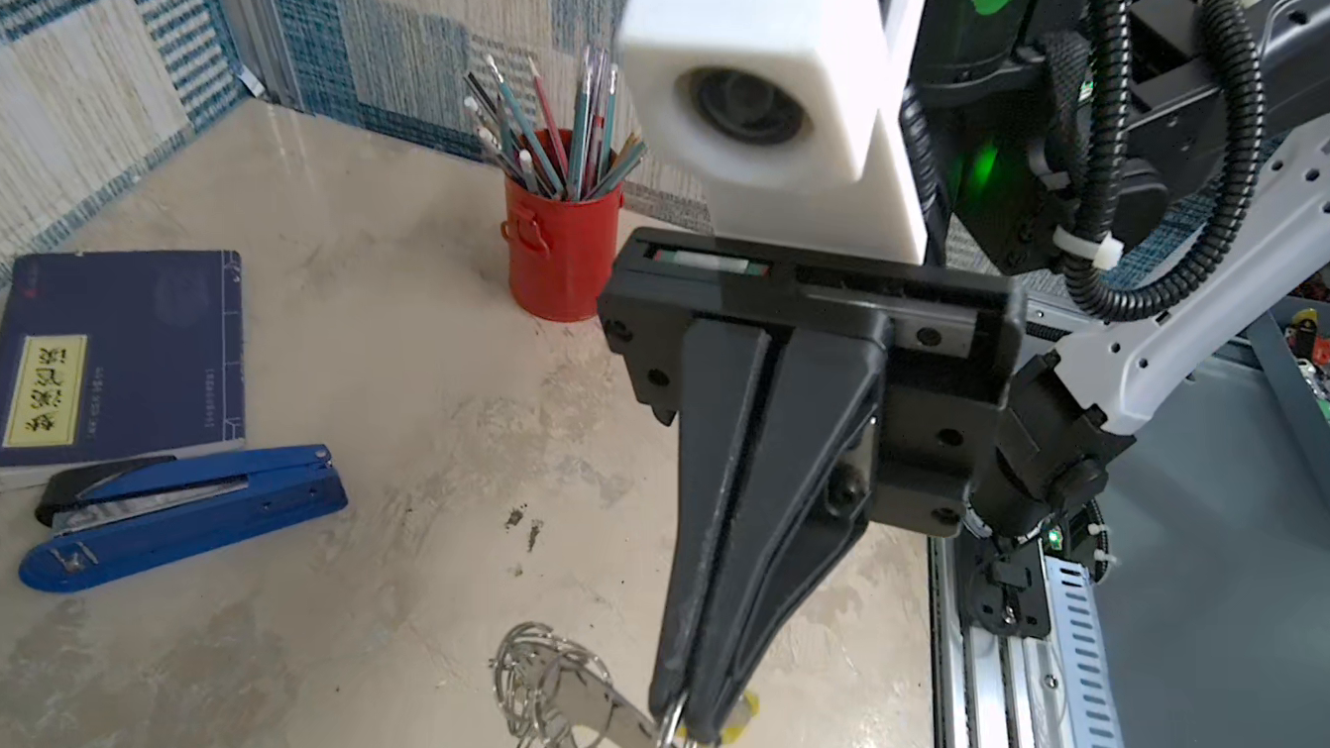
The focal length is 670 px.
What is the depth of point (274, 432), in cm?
46.5
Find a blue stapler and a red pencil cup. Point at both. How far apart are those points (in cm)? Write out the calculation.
Blue stapler: at (133, 514), depth: about 38.7 cm
Red pencil cup: at (562, 238), depth: about 52.3 cm
Offset across the image: about 28.3 cm
Depth offset = 52.3 - 38.7 = 13.6 cm
Distance = sqrt(offset across the image^2 + depth offset^2) = sqrt(28.3^2 + 13.6^2) = 31.4 cm
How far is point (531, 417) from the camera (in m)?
0.52
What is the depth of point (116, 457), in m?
0.42
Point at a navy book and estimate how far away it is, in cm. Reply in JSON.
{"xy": [113, 377], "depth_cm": 44.8}
